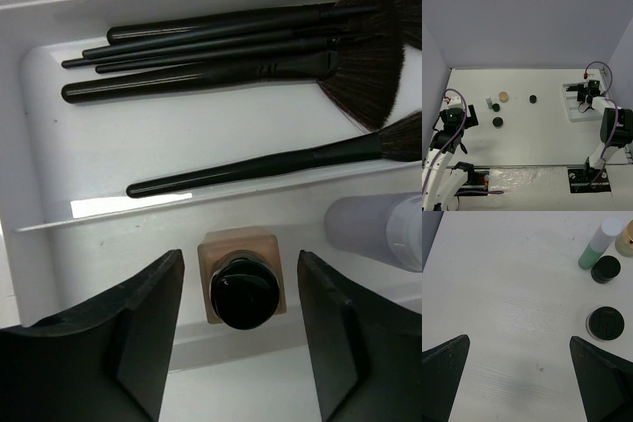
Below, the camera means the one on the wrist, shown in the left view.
Question: How far left or right should I steer the arm to line up with the single brush at pixel x=294, y=163?
Answer: 3.0 cm right

Question: Given the gripper's current pointing direction, how far ahead of the fingertips is the single brush at pixel x=294, y=163?
Answer: about 6.2 cm

Question: Can you tell me the distance from the gripper's fingers to the dark cap at pixel x=244, y=286?
Answer: about 4.6 cm

